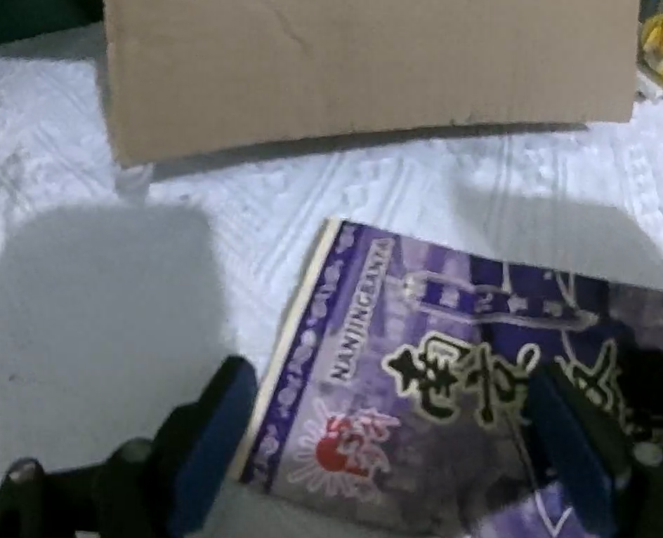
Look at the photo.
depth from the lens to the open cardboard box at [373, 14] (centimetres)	12.8
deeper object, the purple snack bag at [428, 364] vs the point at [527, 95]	point at [527, 95]
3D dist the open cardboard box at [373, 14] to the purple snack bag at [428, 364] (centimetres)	11.7
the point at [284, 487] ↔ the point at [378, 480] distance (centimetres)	2.6
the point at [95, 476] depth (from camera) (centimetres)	7.1
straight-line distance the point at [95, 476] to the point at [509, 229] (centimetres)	16.6
